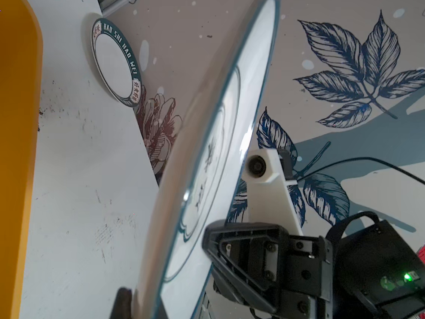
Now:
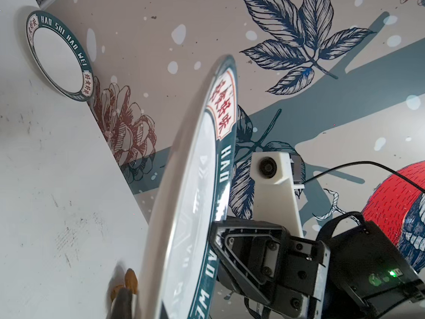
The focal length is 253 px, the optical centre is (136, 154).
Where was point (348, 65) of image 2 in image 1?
[410, 107]
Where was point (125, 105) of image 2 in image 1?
[167, 116]
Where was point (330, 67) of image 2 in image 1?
[390, 106]
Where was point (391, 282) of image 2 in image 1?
moved
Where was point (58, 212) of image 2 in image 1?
[100, 208]
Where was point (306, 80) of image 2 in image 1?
[362, 116]
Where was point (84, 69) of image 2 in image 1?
[134, 77]
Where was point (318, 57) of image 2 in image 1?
[378, 94]
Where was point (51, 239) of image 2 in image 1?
[91, 232]
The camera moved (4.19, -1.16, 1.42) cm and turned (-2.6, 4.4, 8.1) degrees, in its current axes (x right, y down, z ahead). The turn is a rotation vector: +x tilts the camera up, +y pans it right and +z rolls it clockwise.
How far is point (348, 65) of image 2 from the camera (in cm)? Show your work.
In image 1: (410, 107)
Lens distortion: small, but non-square pixels can throw off triangulation
Estimated depth ≈ 43.7 cm
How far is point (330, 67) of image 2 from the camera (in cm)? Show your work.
In image 1: (390, 106)
Lens distortion: small, but non-square pixels can throw off triangulation
Estimated depth ≈ 44.7 cm
